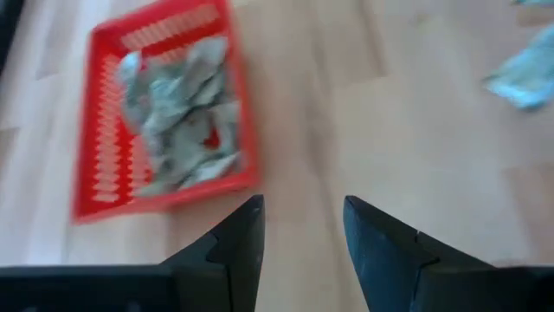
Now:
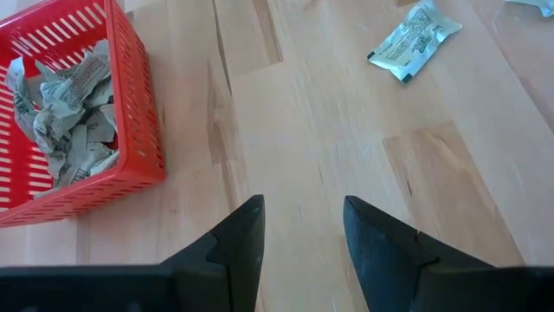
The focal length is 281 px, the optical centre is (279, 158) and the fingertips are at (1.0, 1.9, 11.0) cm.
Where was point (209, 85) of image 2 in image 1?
[307, 92]
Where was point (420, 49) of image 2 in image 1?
[549, 78]
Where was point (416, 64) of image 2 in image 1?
[542, 93]
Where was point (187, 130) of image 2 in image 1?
[283, 136]
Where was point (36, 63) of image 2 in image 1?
[146, 60]
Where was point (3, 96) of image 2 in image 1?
[108, 89]
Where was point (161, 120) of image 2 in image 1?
[257, 123]
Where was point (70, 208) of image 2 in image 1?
[173, 205]
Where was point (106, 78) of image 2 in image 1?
[209, 78]
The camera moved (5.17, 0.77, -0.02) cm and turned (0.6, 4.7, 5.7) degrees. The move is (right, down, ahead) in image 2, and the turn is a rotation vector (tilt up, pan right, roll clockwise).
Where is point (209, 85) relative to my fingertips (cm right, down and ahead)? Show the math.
In image 1: (307, 92)
Lens distortion: small
Without the rotation = (307, 92) rotated by (-0.6, -4.7, -5.7) degrees = (277, 94)
Disparity in x = 277 - 209 = 68 px
Pixels from centre = 277 - 279 = -2 px
Depth = (focal length · move right - pixels from centre · move ahead) / disparity = (281 · 5.17 - (-2) · (-0.02)) / 68 = (1452.77 - 0.04) / 68 = 1452.73 / 68 = 21.4 cm
Right of the camera = (x - centre x) · depth / focal length = (209 - 279) · 21.4 / 281 = -5.3 cm
Down from the camera = (y - centre y) · depth / focal length = (85 - 158) · 21.4 / 281 = -5.6 cm
Offset = (right, down, depth) - fingertips = (-5.3, -5.6, 21.4) - (1.0, 1.9, 11.0) = (-6.3, -7.5, 10.4) cm
Would closing now pinch that exact spot? no
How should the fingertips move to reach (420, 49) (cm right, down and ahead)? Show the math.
In image 1: (549, 78)
Lens distortion: small
Without the rotation = (549, 78) rotated by (-0.6, -4.7, -5.7) degrees = (499, 63)
Disparity in x = 499 - 420 = 79 px
Pixels from centre = 499 - 279 = 220 px
Depth = (focal length · move right - pixels from centre · move ahead) / disparity = (281 · 5.17 - 220 · (-0.02)) / 79 = (1452.77 - (-4.4)) / 79 = 1457.17 / 79 = 18.4 cm
Right of the camera = (x - centre x) · depth / focal length = (420 - 279) · 18.4 / 281 = 9.2 cm
Down from the camera = (y - centre y) · depth / focal length = (49 - 158) · 18.4 / 281 = -7.1 cm
Offset = (right, down, depth) - fingertips = (9.2, -7.1, 18.4) - (1.0, 1.9, 11.0) = (8.2, -9.0, 7.4) cm
Would closing now pinch that exact spot? no
